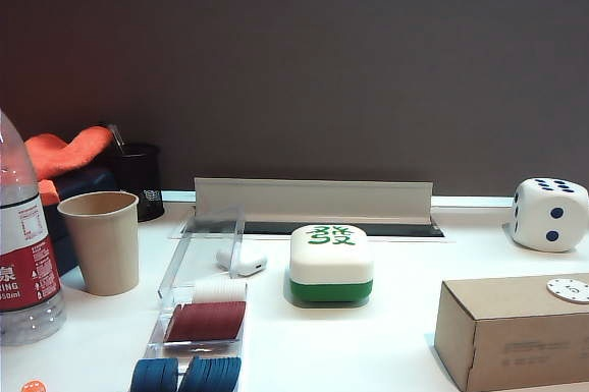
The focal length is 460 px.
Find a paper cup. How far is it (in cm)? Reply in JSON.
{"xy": [99, 240], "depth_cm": 46.0}
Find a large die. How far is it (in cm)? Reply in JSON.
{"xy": [550, 214], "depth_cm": 60.3}
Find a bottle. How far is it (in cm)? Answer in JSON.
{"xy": [23, 256], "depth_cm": 38.0}
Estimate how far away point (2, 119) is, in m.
0.360
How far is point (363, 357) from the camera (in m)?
0.404
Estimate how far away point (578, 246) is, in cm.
64.1
